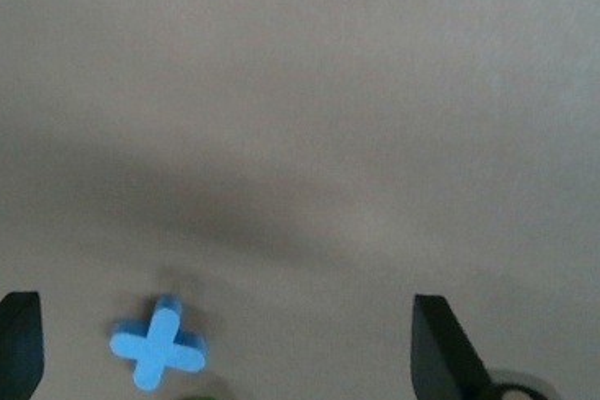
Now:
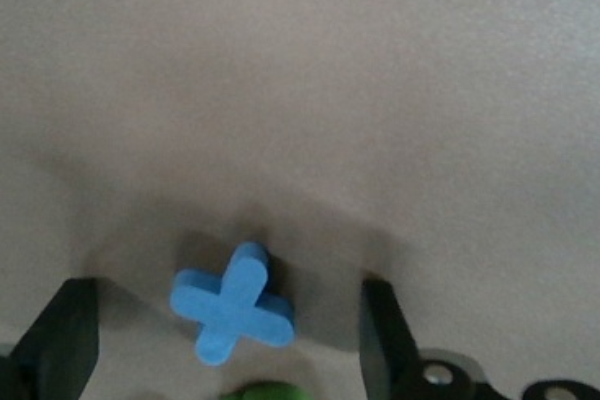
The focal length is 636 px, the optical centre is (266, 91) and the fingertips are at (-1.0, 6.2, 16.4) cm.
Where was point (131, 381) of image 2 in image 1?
out of view
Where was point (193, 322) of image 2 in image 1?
[130, 359]
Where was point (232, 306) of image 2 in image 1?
[157, 345]
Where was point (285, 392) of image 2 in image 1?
out of view
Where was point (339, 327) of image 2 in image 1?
[240, 352]
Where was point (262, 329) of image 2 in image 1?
[181, 360]
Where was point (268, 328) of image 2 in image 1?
[186, 359]
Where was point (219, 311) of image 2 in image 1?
[148, 349]
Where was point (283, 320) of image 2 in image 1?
[196, 352]
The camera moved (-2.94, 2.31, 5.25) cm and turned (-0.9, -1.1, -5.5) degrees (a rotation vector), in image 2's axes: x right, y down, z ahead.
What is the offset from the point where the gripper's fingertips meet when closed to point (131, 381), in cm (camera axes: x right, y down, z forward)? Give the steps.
In image 1: out of view, so can't triangulate
Depth ≈ 15.8 cm
Right of the camera = (x − centre x) × depth ÷ focal length = (131 − 266) × 15.8 ÷ 636 = -3.4 cm
Down from the camera = (y − centre y) × depth ÷ focal length = (381 − 91) × 15.8 ÷ 636 = 7.2 cm
From the fingertips = (right, down, depth) − fingertips = (-3.4, 7.2, 15.8) − (-1.0, 6.2, 16.4) = (-2.4, 1.0, -0.6) cm
Between the fingers? maybe
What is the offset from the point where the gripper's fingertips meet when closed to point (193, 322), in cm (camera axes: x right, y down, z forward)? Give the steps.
In image 1: (130, 359)
Lens distortion: small
Without the rotation = (130, 359) rotated by (0.9, 1.1, 5.5) degrees = (119, 333)
Disparity in x = 119 − 193 = -74 px
Pixels from centre = 119 − 266 = -147 px
Depth = (focal length × move right − pixels from centre × move ahead) ÷ disparity = (636 × (-2.94) − (-147) × 5.25) ÷ (-74) = (-1869.84 − (-771.75)) ÷ (-74) = -1098.09 ÷ (-74) = 14.8 cm
Right of the camera = (x − centre x) × depth ÷ focal length = (193 − 266) × 14.8 ÷ 636 = -1.7 cm
Down from the camera = (y − centre y) × depth ÷ focal length = (322 − 91) × 14.8 ÷ 636 = 5.4 cm
From the fingertips = (right, down, depth) − fingertips = (-1.7, 5.4, 14.8) − (-1.0, 6.2, 16.4) = (-0.7, -0.8, -1.6) cm
Between the fingers? yes
